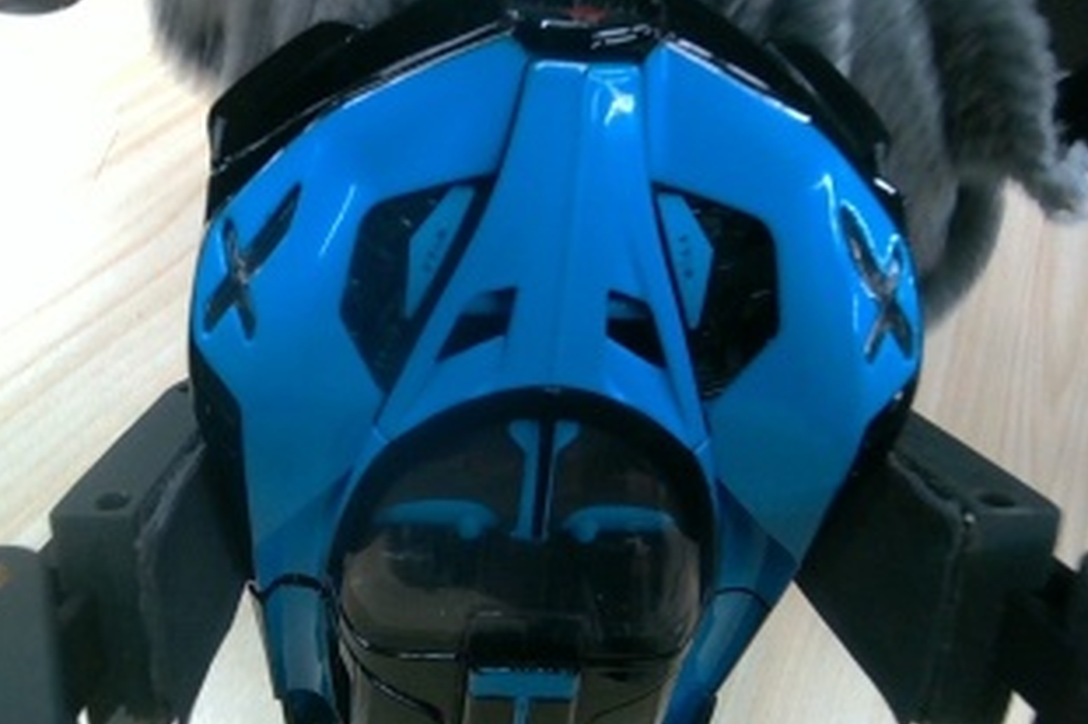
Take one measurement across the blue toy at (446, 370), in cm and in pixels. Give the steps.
Real span ~ 6.6 cm
Endpoints: (194, 370), (914, 370)
Span in the image = 914 - 194 = 720 px
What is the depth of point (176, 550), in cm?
7.3
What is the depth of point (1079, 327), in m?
0.31
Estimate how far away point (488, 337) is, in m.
0.06
